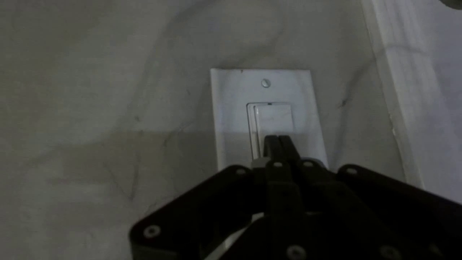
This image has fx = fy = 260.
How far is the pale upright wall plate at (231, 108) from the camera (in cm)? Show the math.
Physical size ≈ 7.9 cm
Edge pixels: (213, 119), (318, 115)
Size in the image = √((318 − 213)² + (119 − 115)²) = 105 px
Depth = focal length × physical size ÷ size in the image = 260 × 7.9 ÷ 105 = 19.6 cm
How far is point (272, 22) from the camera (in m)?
0.21
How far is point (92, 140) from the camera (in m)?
0.16
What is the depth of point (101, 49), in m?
0.18
